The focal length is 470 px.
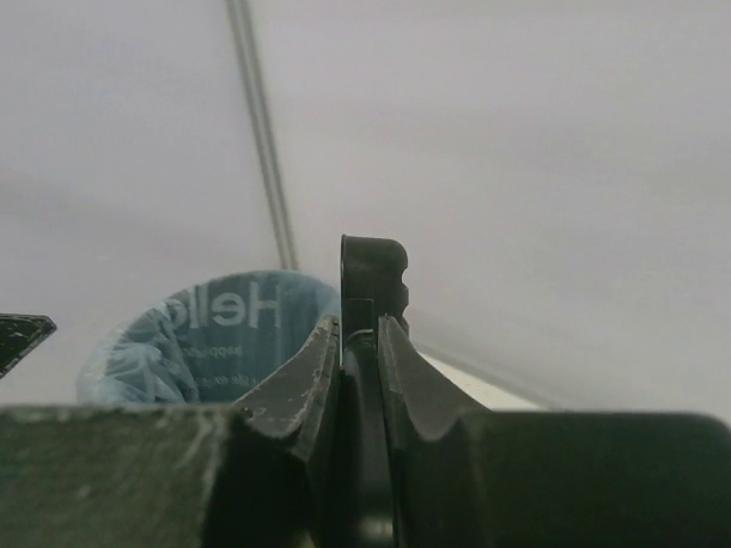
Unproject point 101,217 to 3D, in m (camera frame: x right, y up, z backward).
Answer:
(-0.390, 0.084, -0.681)

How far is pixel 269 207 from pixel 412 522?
2.950 ft

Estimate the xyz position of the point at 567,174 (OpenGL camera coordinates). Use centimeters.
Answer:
(23.5, 11.6, -53.9)

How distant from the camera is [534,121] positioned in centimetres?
53.6

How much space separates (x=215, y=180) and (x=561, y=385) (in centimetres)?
65.6

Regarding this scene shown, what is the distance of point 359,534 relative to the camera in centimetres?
7.8

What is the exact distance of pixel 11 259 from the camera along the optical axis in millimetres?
608

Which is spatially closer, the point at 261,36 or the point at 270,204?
the point at 261,36

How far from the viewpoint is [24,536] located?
0.029 meters

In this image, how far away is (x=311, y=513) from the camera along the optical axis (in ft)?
0.229

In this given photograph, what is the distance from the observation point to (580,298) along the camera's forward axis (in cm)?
60.1

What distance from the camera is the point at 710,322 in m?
0.512

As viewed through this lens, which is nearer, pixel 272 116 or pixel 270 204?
pixel 272 116

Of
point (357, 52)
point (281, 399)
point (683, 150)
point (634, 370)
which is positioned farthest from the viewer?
point (357, 52)

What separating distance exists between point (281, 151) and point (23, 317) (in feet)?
1.993

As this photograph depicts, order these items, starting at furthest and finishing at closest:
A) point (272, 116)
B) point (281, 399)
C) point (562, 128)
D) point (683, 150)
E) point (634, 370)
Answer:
point (272, 116)
point (634, 370)
point (562, 128)
point (683, 150)
point (281, 399)

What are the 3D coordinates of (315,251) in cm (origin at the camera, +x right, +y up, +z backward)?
(-10.0, 4.4, -93.3)

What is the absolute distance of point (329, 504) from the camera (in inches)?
3.38

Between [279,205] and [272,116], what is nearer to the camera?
[272,116]

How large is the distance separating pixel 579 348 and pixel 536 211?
8.04 inches

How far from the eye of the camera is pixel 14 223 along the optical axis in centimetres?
60.0

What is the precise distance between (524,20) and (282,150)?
1.582 feet

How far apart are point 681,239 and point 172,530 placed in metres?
0.584
